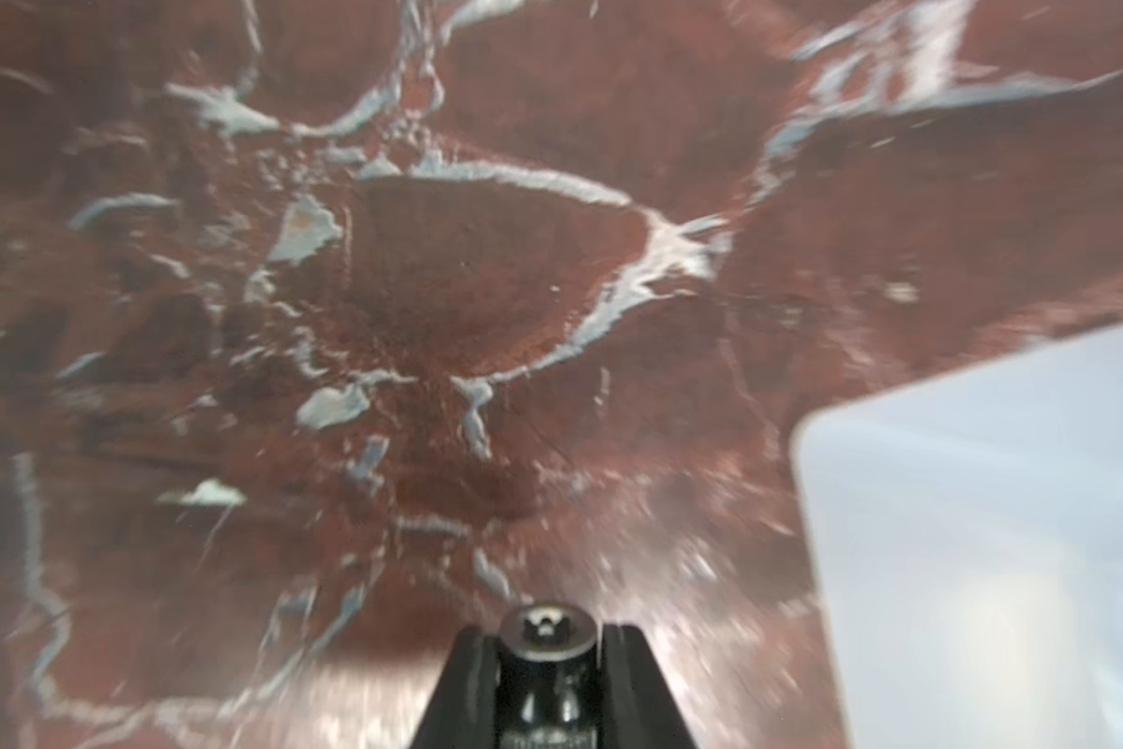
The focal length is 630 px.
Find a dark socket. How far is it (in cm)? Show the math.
Location: (546, 716)
Opposite edges: (496, 726), (600, 727)
Size in the image = sqrt((600 - 496)^2 + (727 - 726)^2) = 104 px
Real size: about 1.2 cm
Distance from the camera = focal length * real size / size in the image = 630 * 1.2 / 104 = 7.3 cm
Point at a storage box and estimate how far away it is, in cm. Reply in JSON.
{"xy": [1107, 513], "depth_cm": 14.1}
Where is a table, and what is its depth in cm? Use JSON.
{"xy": [525, 223], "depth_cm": 12.7}
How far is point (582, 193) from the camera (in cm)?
12.8
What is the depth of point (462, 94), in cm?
12.5
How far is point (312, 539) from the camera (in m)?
0.12
